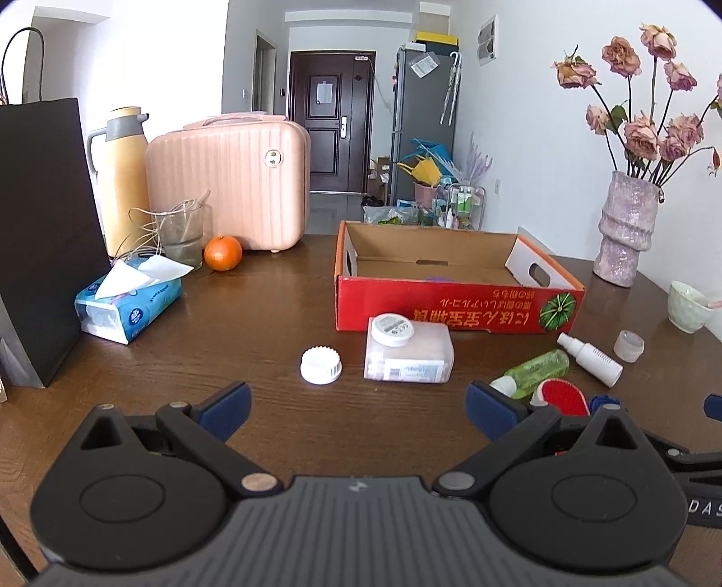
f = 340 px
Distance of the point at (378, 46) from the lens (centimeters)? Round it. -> Roughly 365 centimeters
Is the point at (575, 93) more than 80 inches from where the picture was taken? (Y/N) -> N
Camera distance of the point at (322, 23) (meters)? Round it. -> Roughly 3.45 meters
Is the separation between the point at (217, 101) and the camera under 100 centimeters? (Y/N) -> N
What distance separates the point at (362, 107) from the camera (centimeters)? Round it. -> Roughly 415 centimeters
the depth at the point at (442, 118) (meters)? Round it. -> Roughly 2.70 meters
